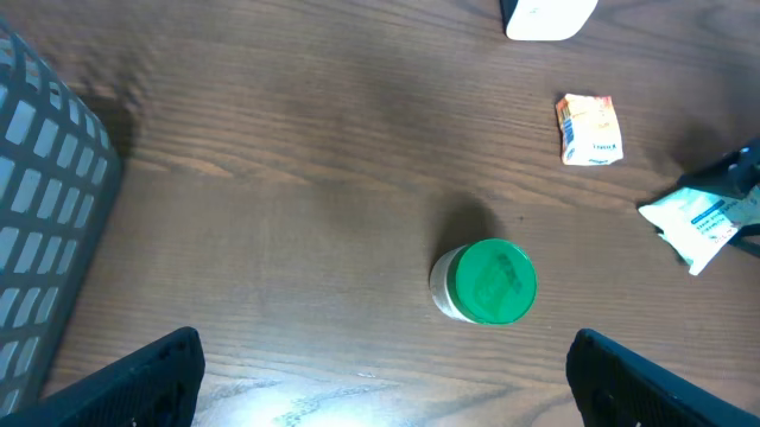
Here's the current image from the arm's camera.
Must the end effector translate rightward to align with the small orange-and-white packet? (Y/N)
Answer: Y
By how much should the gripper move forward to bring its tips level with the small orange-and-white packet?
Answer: about 31.6 cm
